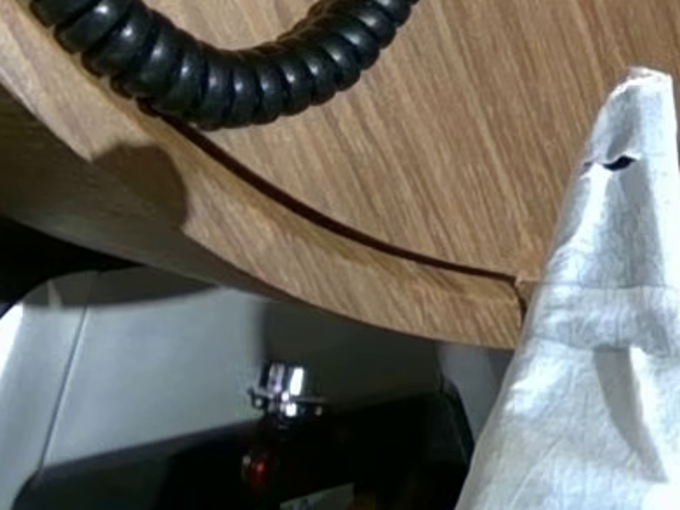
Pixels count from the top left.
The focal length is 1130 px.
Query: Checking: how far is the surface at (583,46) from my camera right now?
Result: Approximately 0.303 m.
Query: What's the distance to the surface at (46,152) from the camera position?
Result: 0.234 m, roughly.
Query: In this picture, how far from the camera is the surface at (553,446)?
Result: The camera is 0.082 m from the surface at (553,446).
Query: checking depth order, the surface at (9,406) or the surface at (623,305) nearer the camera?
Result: That would be the surface at (623,305).
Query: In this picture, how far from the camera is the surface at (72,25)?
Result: Around 0.215 m.
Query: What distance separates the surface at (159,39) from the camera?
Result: It's roughly 0.218 m from the lens.
